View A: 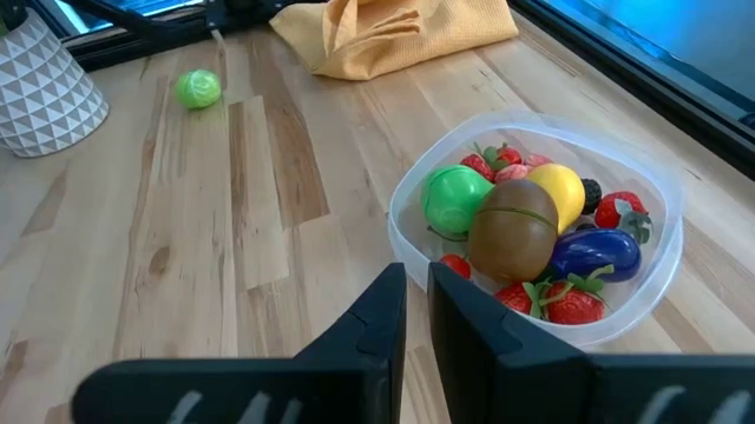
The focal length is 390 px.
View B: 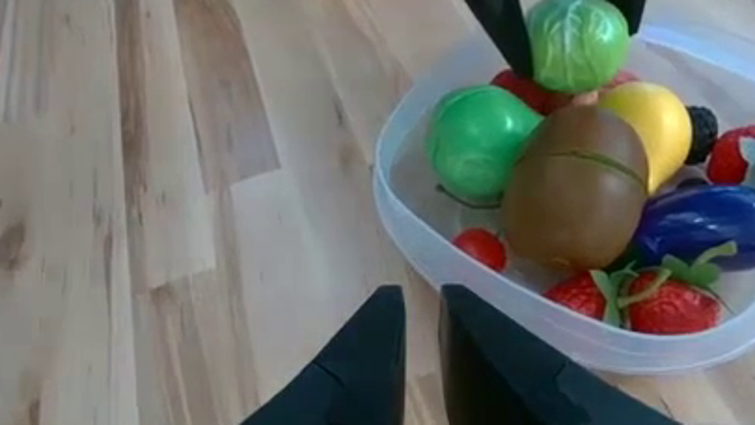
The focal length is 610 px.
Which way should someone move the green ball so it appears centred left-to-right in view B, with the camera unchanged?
Left
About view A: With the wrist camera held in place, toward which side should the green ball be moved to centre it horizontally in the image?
Right
